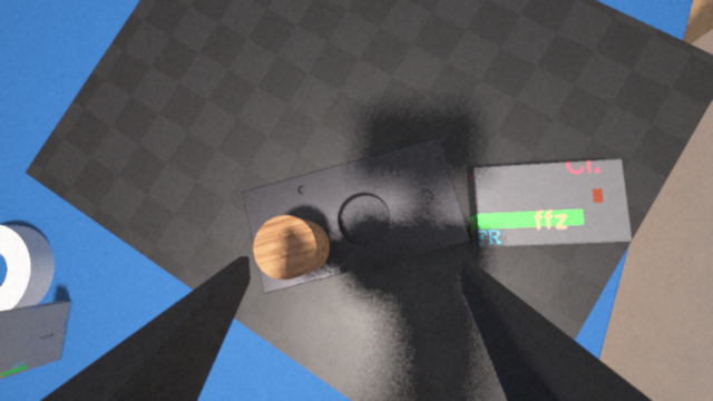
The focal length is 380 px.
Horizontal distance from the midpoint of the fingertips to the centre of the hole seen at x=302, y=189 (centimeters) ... 6.4
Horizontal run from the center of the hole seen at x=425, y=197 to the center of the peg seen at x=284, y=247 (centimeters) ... 8.4
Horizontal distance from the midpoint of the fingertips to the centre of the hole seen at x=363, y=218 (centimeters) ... 2.7
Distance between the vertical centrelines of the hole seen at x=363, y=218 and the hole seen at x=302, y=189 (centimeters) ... 4.5
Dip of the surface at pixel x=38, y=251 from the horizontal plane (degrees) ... 90
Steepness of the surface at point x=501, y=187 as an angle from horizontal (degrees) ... 0
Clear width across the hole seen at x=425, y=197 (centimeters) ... 1.0
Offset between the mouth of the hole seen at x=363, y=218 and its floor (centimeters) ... 1.8
